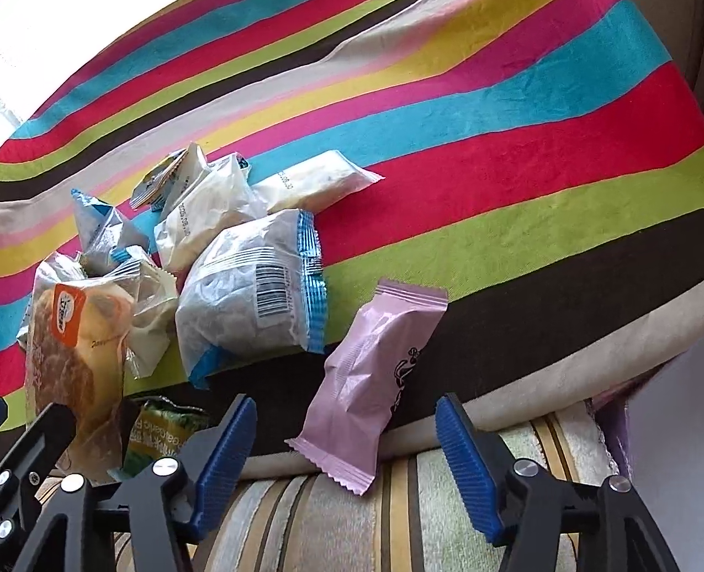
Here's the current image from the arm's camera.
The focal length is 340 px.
distance camera the spot at pixel (386, 167) Answer: approximately 20.9 cm
What distance is the spot at pixel (498, 152) from the camera at? Answer: approximately 19.6 cm
Which one is more in the foreground, the spot at pixel (258, 482) or the spot at pixel (391, 49)? Answer: the spot at pixel (258, 482)
Tell me how far into the scene the spot at pixel (135, 403) sits, measured from the camera. Answer: approximately 16.3 cm
Report the depth value at the spot at pixel (400, 302). Answer: approximately 13.3 cm
